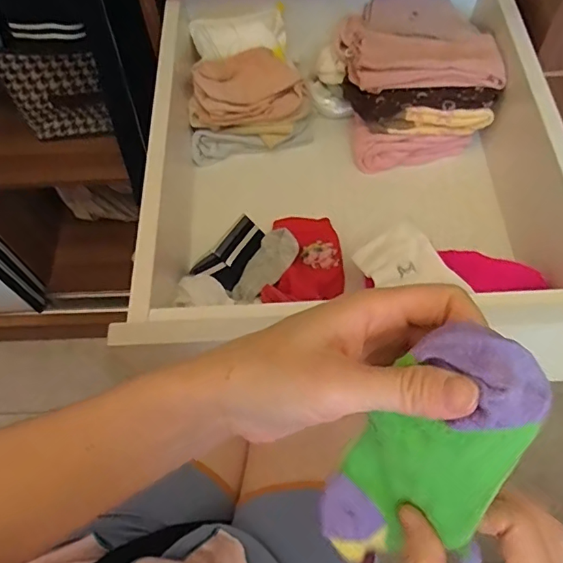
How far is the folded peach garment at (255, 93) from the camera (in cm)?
60.4
